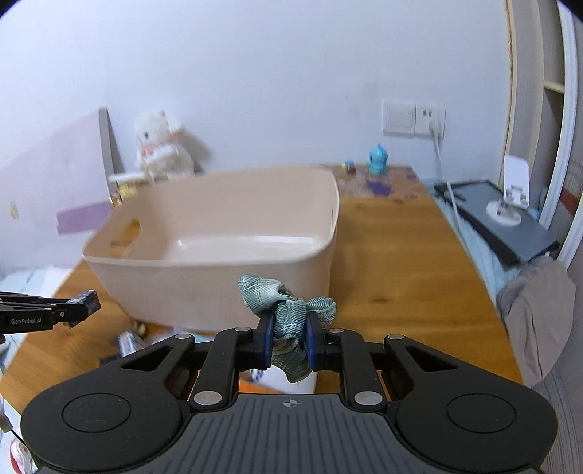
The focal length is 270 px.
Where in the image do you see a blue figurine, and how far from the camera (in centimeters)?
(379, 160), 59.1 centimeters

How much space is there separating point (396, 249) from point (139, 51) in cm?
80.7

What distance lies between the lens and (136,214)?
1.210 feet

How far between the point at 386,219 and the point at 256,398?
0.445 m

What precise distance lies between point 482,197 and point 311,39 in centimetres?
57.2

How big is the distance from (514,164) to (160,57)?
905mm

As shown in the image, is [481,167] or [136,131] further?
[481,167]

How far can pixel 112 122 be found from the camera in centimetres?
63.8

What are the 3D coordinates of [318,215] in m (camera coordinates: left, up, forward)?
(-0.041, 0.060, 0.383)

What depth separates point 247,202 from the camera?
1.307 feet

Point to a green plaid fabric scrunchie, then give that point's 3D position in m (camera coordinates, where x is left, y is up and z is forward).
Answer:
(288, 303), at (0.001, -0.021, 0.127)

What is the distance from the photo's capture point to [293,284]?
22.0 cm

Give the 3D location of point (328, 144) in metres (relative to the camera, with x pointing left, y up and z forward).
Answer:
(-0.101, 0.290, 0.656)

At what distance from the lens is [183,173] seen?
2.108 ft

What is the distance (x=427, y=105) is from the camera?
54.7cm

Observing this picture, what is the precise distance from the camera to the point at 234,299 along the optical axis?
238 millimetres

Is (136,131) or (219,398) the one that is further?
(136,131)

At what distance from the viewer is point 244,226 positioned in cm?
42.4

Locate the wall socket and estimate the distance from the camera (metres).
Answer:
(419,117), 0.570 metres

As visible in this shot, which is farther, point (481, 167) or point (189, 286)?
point (481, 167)
